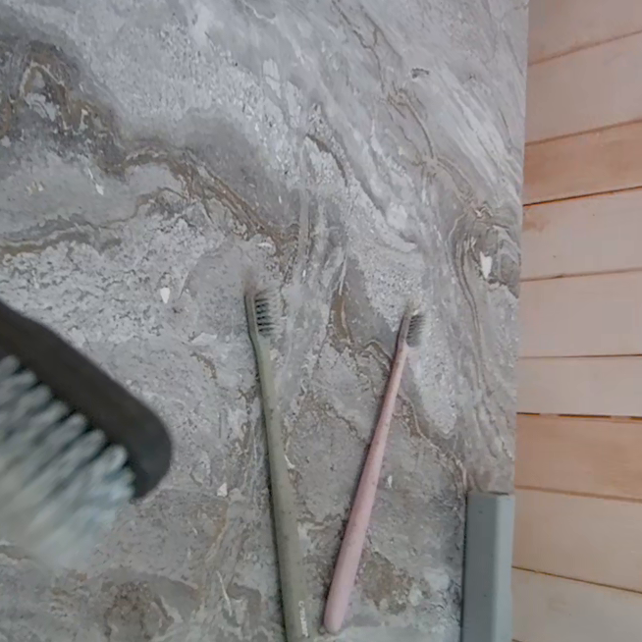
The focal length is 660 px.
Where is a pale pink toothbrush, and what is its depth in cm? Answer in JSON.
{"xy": [415, 318], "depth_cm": 40.8}
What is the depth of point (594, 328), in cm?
57.8
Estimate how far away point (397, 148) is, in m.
0.401
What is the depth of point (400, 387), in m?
0.407
